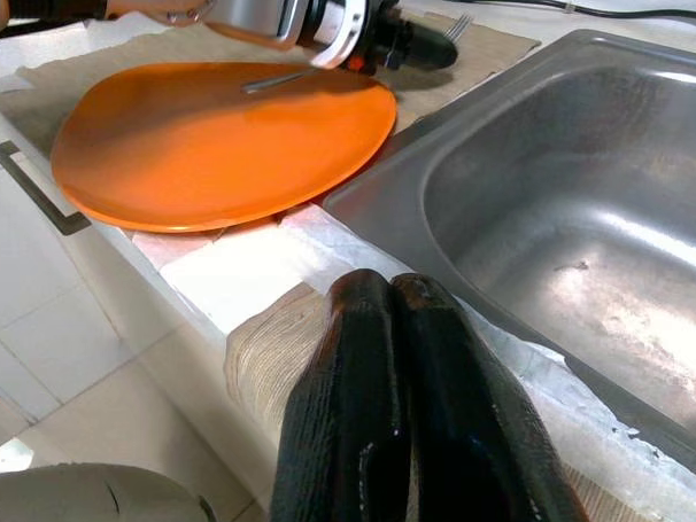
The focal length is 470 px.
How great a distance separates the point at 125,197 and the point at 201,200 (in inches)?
1.93

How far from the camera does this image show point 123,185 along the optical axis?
0.289 metres

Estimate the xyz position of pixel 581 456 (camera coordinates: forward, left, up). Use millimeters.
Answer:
(162, -83, -69)

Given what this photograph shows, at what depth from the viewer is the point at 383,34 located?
1.019 ft

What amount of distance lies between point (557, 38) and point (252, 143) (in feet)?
1.184

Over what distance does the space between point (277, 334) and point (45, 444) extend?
112.4cm

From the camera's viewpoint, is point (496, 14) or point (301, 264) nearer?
point (301, 264)

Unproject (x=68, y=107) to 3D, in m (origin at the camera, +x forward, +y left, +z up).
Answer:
(0.389, 0.242, 0.133)

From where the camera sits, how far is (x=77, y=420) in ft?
3.531

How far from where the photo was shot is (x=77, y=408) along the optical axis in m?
1.097

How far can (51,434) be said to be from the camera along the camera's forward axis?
1059mm

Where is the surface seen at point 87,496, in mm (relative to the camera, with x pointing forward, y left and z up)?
(407, 230, -209)

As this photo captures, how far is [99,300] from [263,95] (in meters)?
0.831

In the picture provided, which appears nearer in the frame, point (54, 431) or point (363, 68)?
point (363, 68)

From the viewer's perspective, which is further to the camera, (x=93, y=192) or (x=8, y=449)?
(x=8, y=449)

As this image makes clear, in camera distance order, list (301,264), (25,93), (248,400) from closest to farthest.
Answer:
1. (248,400)
2. (301,264)
3. (25,93)

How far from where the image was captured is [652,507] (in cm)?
14.9

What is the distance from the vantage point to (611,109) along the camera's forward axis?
1.449ft

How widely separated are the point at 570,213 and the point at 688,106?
148 mm

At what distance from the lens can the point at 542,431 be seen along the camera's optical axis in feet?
0.211

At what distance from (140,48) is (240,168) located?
0.292m

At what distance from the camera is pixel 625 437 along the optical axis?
0.540 ft

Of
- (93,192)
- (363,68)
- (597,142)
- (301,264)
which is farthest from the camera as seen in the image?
(597,142)
